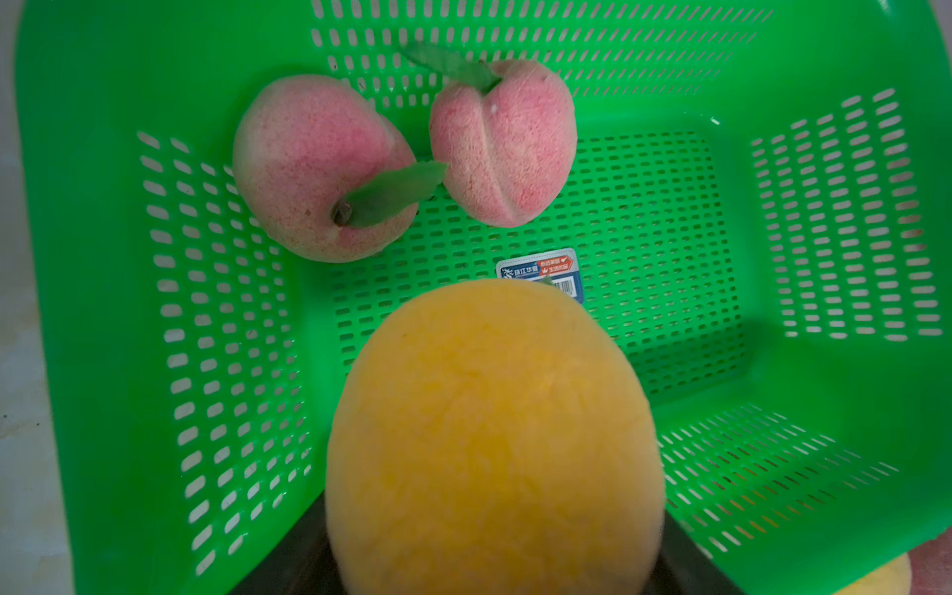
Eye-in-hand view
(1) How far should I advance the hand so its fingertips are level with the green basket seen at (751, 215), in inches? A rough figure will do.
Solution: 7
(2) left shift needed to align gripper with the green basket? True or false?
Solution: False
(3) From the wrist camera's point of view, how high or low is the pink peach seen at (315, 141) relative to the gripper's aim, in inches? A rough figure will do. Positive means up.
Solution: 3
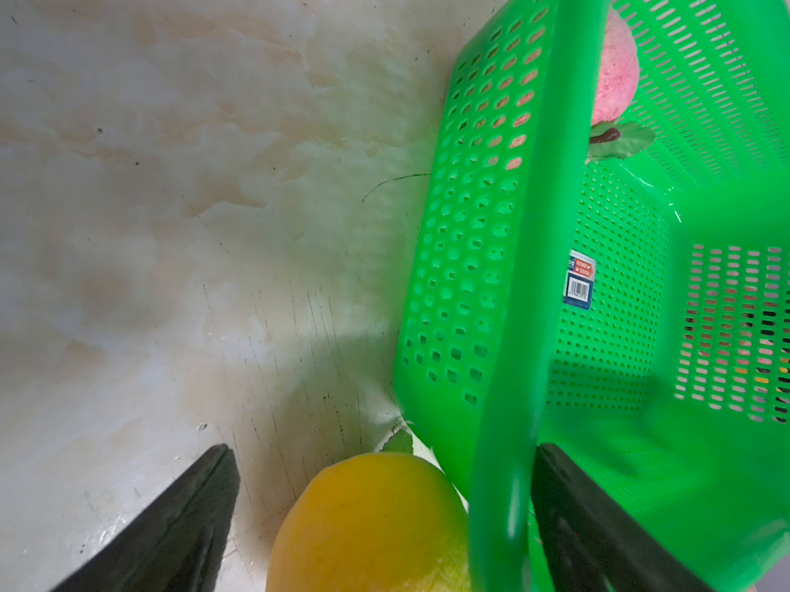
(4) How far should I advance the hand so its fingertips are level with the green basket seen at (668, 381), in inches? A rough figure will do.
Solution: 7
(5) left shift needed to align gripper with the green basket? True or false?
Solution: False
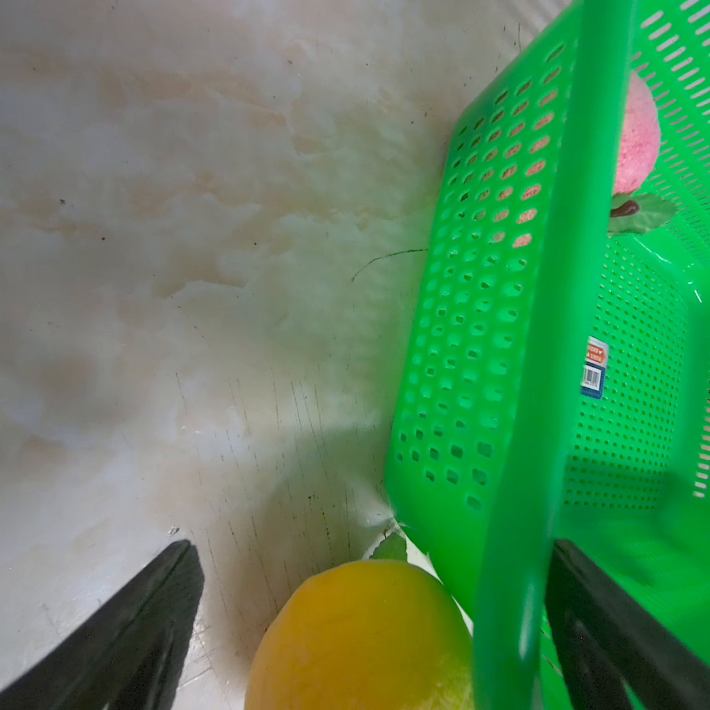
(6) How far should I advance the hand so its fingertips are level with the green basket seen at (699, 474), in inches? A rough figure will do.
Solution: 7
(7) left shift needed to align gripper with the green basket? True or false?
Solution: False
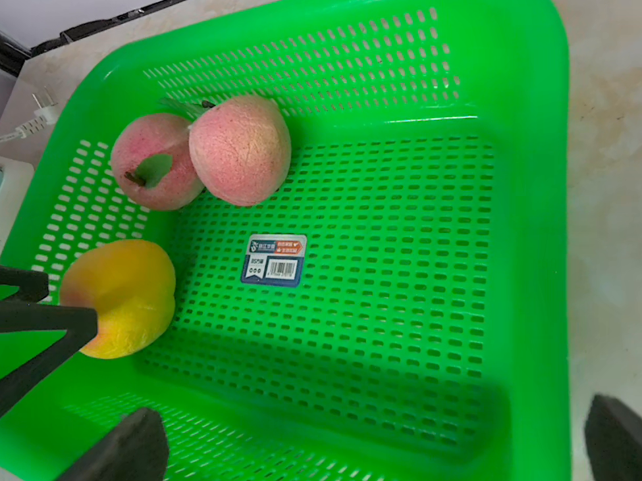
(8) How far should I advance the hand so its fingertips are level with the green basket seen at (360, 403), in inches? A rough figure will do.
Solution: 5
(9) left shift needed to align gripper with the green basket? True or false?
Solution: True
